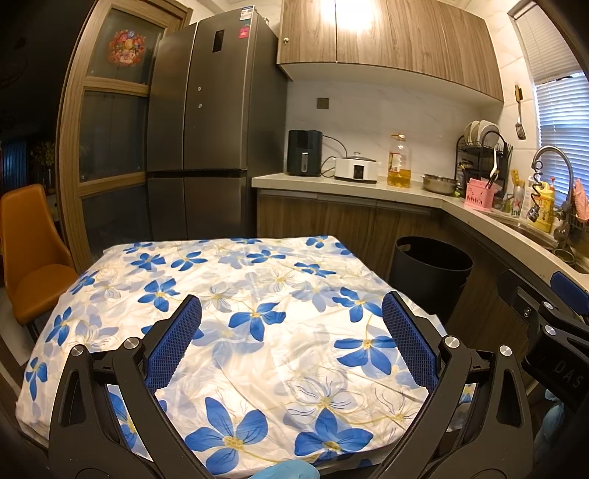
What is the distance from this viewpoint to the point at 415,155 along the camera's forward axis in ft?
4.495

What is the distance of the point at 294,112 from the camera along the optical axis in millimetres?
1494

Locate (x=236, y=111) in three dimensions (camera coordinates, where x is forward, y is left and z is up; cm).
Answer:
(91.9, 25.9, 57.9)

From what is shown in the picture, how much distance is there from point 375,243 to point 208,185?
89.9 centimetres

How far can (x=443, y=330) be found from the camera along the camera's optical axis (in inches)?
12.57

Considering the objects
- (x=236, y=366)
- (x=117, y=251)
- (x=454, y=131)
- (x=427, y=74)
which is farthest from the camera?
(x=454, y=131)

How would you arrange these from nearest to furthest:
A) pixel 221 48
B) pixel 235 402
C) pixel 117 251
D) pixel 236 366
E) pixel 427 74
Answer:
pixel 235 402 < pixel 236 366 < pixel 117 251 < pixel 221 48 < pixel 427 74

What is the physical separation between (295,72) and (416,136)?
3.157 feet

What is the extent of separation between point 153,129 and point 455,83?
1867 mm

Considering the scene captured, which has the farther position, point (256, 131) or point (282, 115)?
point (282, 115)

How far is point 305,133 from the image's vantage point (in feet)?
4.308

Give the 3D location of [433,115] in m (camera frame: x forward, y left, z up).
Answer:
(1.235, -1.039, 0.871)

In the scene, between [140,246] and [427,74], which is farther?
[427,74]

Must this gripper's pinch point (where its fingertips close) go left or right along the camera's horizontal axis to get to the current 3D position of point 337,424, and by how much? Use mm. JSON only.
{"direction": "right", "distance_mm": 55}

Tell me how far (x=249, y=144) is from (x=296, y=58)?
0.659 m

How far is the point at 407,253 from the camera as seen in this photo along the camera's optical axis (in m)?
0.601

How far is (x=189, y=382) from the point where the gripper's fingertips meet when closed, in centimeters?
21.2

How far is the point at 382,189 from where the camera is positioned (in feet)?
3.245

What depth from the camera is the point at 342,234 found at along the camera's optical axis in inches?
43.88

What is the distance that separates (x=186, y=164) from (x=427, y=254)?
116.8cm

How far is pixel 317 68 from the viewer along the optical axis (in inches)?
44.60

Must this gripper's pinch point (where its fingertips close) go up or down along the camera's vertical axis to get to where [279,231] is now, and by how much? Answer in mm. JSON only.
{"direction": "up", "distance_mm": 53}

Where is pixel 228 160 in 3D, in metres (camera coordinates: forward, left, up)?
(1.005, 0.304, 0.356)

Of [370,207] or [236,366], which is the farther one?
[370,207]

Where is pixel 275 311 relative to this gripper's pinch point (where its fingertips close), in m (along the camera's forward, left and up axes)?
(0.243, 0.029, -0.099)

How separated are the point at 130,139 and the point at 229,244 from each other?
3.730 ft

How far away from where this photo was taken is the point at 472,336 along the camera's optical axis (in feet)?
1.653
